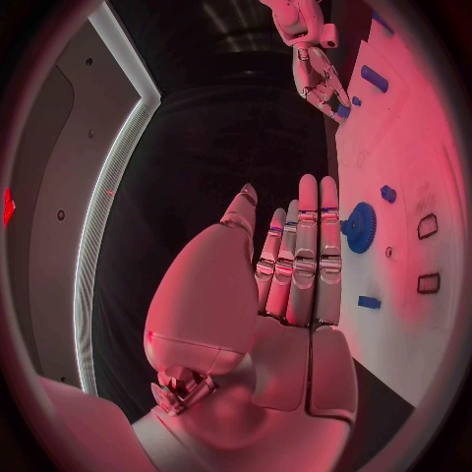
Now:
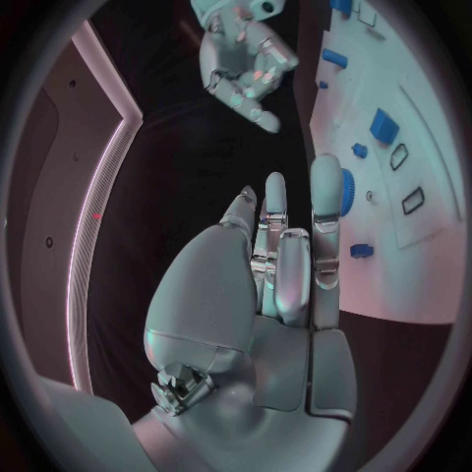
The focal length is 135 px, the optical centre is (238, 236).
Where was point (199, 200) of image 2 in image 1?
[212, 191]
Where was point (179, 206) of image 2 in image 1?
[192, 194]
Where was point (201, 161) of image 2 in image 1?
[217, 151]
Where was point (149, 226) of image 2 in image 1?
[161, 211]
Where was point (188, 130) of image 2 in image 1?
[206, 116]
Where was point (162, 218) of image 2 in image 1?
[174, 205]
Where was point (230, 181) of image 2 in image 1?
[246, 177]
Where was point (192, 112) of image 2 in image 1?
[212, 98]
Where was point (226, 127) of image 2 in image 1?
[246, 118]
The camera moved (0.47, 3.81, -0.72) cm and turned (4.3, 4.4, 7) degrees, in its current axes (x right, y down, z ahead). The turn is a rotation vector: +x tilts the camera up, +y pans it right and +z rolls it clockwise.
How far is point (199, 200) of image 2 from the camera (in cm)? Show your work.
Match in image 1: (212, 191)
Lens distortion: too large to triangulate
Estimated depth ≈ 67.9 cm
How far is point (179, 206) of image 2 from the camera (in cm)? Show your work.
Match in image 1: (192, 194)
Lens distortion: too large to triangulate
Estimated depth ≈ 69.3 cm
